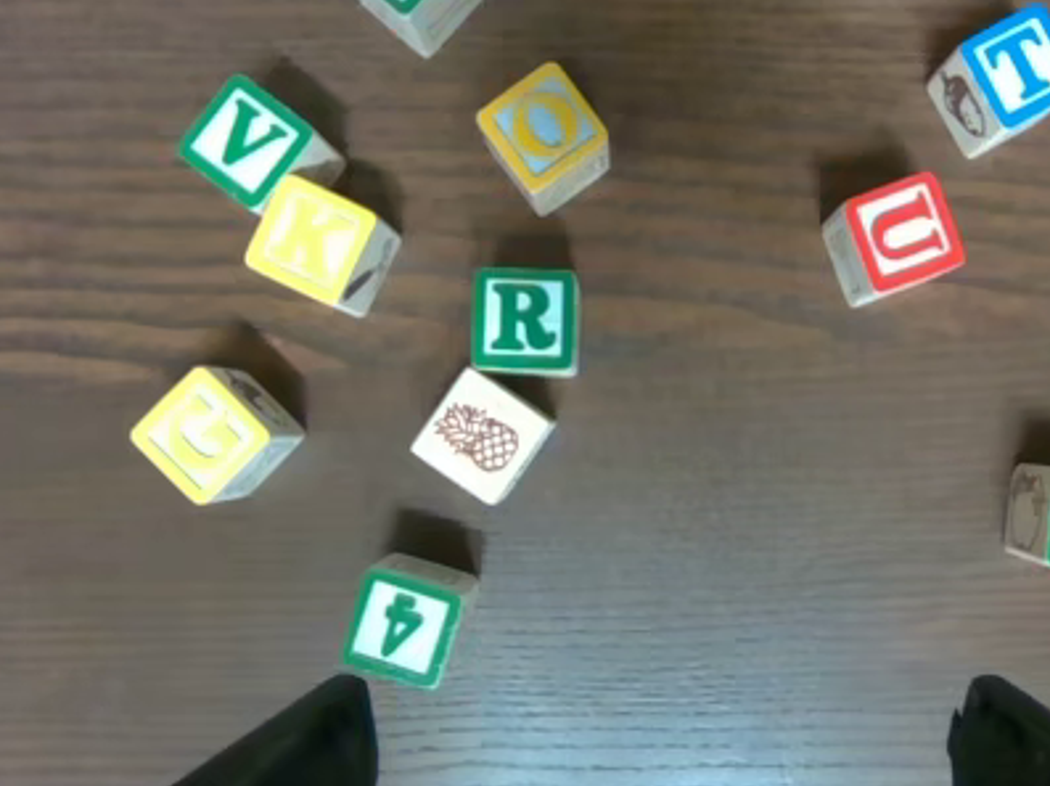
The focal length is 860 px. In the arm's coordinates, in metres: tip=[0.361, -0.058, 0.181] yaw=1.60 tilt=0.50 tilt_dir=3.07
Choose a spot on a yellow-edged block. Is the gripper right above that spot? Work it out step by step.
Yellow-edged block: at (323, 247)
Spot straight below the gripper: (620, 545)
Error right in the picture ≈ -0.088 m
Error up in the picture ≈ 0.090 m
Picture right, in the arm's axes = (cos(yaw), sin(yaw)) = (cos(1.60), sin(1.60)) = (-0.029, 1.000)
Picture up, in the arm's axes = (-sin(yaw), cos(yaw)) = (-1.000, -0.029)
Move = error right · picture right + error up · picture up = -0.088 · (-0.029, 1.000) + 0.090 · (-1.000, -0.029) = (-0.087, -0.091) m
Target = tip + move = (0.361, -0.058) + (-0.087, -0.091) = (0.274, -0.149) m
Length of the move = √((-0.087)² + (-0.091)²) = 0.126 m
Lined up (within 0.02 m)? 0.126 ≥ 0.02, so no
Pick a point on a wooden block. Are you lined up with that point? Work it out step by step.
Wooden block: at (218, 432)
Spot straight below the gripper: (620, 545)
Error right in the picture ≈ -0.118 m
Error up in the picture ≈ 0.034 m
Picture right, in the arm's axes = (cos(yaw), sin(yaw)) = (cos(1.60), sin(1.60)) = (-0.029, 1.000)
Picture up, in the arm's axes = (-sin(yaw), cos(yaw)) = (-1.000, -0.029)
Move = error right · picture right + error up · picture up = -0.118 · (-0.029, 1.000) + 0.034 · (-1.000, -0.029) = (-0.031, -0.119) m
Target = tip + move = (0.361, -0.058) + (-0.031, -0.119) = (0.330, -0.177) m
Length of the move = √((-0.031)² + (-0.119)²) = 0.123 m
Lined up (within 0.02 m)? 0.123 ≥ 0.02, so no
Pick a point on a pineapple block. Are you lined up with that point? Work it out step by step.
Pineapple block: at (482, 435)
Spot straight below the gripper: (620, 545)
Error right in the picture ≈ -0.041 m
Error up in the picture ≈ 0.035 m
Picture right, in the arm's axes = (cos(yaw), sin(yaw)) = (cos(1.60), sin(1.60)) = (-0.029, 1.000)
Picture up, in the arm's axes = (-sin(yaw), cos(yaw)) = (-1.000, -0.029)
Move = error right · picture right + error up · picture up = -0.041 · (-0.029, 1.000) + 0.035 · (-1.000, -0.029) = (-0.034, -0.042) m
Target = tip + move = (0.361, -0.058) + (-0.034, -0.042) = (0.327, -0.100) m
Length of the move = √((-0.034)² + (-0.042)²) = 0.054 m
Lined up (within 0.02 m)? 0.054 ≥ 0.02, so no
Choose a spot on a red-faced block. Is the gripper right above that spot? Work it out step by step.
Red-faced block: at (895, 239)
Spot straight below the gripper: (620, 545)
Error right in the picture ≈ 0.081 m
Error up in the picture ≈ 0.096 m
Picture right, in the arm's axes = (cos(yaw), sin(yaw)) = (cos(1.60), sin(1.60)) = (-0.029, 1.000)
Picture up, in the arm's axes = (-sin(yaw), cos(yaw)) = (-1.000, -0.029)
Move = error right · picture right + error up · picture up = 0.081 · (-0.029, 1.000) + 0.096 · (-1.000, -0.029) = (-0.098, 0.078) m
Target = tip + move = (0.361, -0.058) + (-0.098, 0.078) = (0.263, 0.020) m
Length of the move = √((-0.098)² + 0.078²) = 0.125 m
Lined up (within 0.02 m)? 0.125 ≥ 0.02, so no
